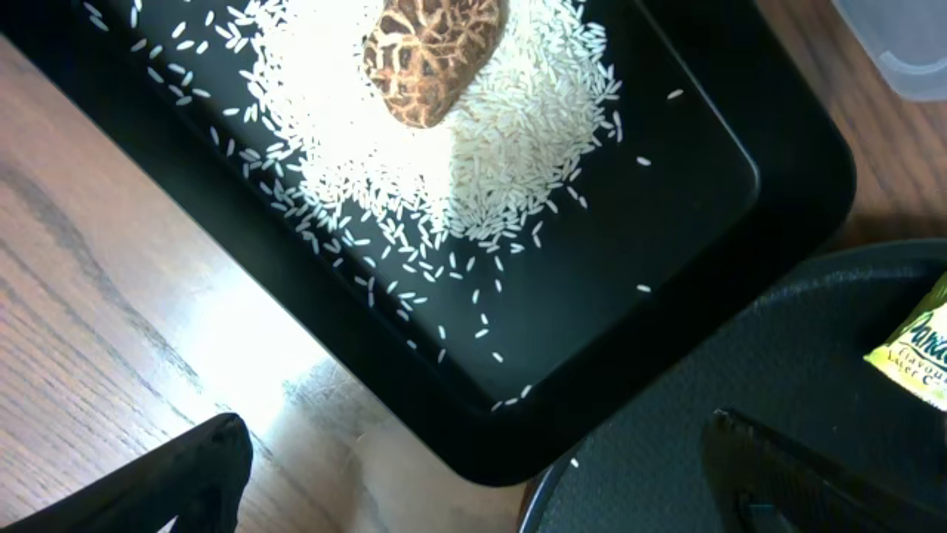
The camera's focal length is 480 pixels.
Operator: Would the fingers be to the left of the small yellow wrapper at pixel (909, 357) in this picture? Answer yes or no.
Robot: Yes
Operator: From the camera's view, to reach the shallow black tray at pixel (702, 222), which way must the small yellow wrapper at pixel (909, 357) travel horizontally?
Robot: left
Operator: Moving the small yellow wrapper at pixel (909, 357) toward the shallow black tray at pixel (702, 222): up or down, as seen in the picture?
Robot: up
